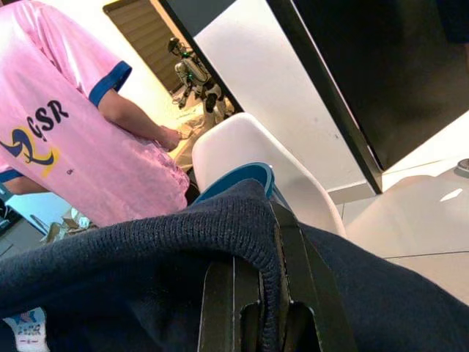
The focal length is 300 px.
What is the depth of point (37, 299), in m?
0.091
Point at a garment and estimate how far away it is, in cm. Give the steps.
Position in the image: (118, 176)
Edges: (94, 38), (94, 221)
Size in pixels = 221 - 38 = 183 px
Physical size ~ 51.2 cm
Depth = focal length * physical size / size in pixels = 300 * 51.2 / 183 = 83.9 cm
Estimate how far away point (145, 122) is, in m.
0.845
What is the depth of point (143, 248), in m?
0.075
